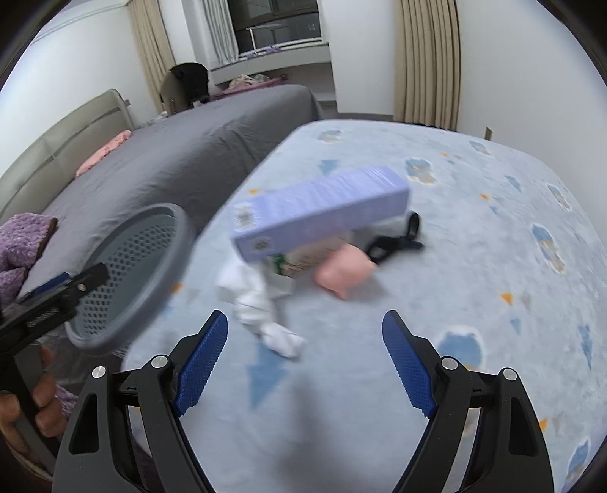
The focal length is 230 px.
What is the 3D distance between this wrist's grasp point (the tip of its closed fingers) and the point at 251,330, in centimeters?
6.2

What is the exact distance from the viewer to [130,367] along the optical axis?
6.55 inches

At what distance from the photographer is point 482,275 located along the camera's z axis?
7.14 inches

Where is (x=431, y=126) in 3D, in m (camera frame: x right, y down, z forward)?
(1.039, -1.083, 1.477)

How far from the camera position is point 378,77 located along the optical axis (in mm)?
1414

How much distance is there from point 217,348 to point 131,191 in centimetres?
52.5

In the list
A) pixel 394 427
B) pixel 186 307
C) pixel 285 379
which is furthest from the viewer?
pixel 186 307

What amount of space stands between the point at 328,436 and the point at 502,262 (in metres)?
0.236

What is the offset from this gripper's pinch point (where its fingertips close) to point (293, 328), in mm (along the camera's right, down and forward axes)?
(-10, 19, 53)

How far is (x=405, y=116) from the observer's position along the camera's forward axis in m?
1.505

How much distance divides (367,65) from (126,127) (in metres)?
2.377

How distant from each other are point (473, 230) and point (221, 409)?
12.14 inches

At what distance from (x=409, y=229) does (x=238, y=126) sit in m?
0.675

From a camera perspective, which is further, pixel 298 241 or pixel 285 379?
pixel 298 241

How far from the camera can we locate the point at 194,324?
0.640 feet

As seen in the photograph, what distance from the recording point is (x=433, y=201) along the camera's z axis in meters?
0.260

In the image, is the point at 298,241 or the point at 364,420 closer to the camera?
the point at 364,420

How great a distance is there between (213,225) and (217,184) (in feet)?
1.299

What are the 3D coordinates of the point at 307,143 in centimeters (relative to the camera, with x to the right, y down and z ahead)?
(0.6, -23.0, 42.2)

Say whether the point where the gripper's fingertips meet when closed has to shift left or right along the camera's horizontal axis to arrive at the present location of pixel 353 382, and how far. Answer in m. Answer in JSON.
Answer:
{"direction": "right", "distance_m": 0.033}

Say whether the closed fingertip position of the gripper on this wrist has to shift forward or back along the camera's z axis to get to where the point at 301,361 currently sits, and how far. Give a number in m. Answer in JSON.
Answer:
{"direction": "forward", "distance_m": 0.034}

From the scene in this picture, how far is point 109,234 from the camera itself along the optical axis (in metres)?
0.319

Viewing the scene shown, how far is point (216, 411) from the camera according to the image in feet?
0.463

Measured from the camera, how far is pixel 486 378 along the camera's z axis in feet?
0.203

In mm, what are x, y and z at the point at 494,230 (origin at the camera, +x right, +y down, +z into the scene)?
(231, -35, 214)

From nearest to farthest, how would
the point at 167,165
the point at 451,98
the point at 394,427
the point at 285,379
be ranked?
the point at 394,427 < the point at 285,379 < the point at 167,165 < the point at 451,98

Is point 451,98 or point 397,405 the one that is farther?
point 451,98
